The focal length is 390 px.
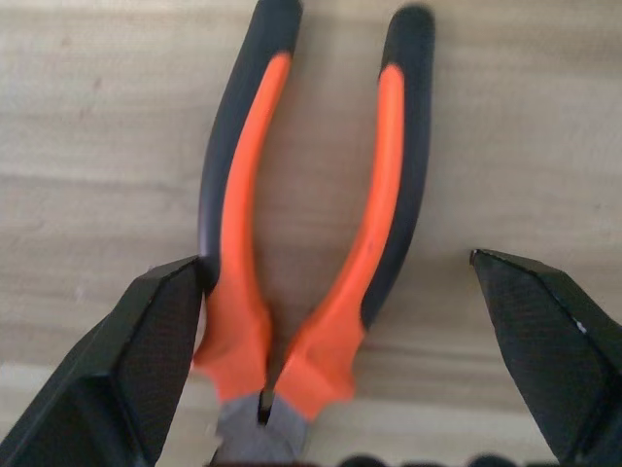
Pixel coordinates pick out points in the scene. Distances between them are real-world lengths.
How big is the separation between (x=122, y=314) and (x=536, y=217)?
10.4 cm

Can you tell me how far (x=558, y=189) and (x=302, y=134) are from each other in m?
0.07

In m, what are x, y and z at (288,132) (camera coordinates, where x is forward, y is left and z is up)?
(0.102, 0.005, 0.027)

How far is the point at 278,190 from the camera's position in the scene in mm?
104

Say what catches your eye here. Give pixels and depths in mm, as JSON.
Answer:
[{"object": "pliers", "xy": [373, 226], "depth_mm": 88}]

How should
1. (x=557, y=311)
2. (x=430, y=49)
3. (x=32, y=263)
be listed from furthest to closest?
(x=32, y=263), (x=430, y=49), (x=557, y=311)

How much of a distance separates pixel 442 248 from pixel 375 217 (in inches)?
1.08

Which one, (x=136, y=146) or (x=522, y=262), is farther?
(x=136, y=146)

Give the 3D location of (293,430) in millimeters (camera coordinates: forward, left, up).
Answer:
(94, 3, -49)

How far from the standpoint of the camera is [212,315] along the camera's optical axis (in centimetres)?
9.2

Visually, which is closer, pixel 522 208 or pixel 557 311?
pixel 557 311

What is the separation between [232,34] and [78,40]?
44 millimetres

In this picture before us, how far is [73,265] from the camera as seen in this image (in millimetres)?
112

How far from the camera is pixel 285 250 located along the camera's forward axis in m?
0.10

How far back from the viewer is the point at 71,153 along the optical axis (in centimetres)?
10.9

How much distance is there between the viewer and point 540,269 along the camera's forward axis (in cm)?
7.9

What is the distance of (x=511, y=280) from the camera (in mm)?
84

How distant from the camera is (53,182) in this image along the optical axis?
110 millimetres
